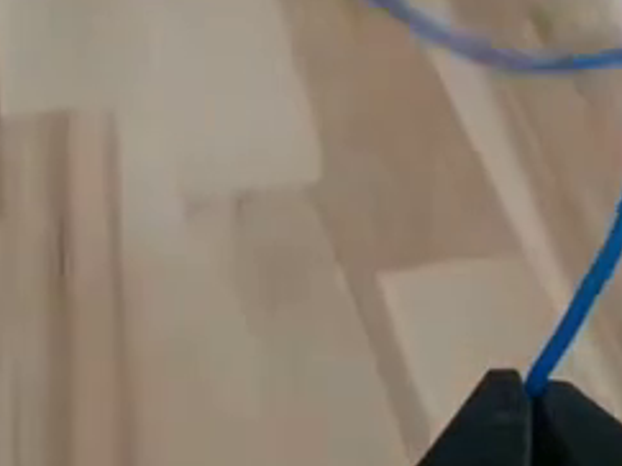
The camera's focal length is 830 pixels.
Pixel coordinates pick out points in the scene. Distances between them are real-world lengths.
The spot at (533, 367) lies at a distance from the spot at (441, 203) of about 58 millimeters.
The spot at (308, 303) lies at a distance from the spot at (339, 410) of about 31 millimeters.
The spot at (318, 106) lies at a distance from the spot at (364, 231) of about 50 millimeters.
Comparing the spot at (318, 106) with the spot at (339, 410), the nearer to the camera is the spot at (339, 410).
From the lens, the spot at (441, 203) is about 238 millimeters away.
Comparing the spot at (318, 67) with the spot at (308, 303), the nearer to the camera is the spot at (308, 303).
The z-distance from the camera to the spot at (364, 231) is 230 millimeters.
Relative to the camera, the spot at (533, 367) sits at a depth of 202 millimeters.
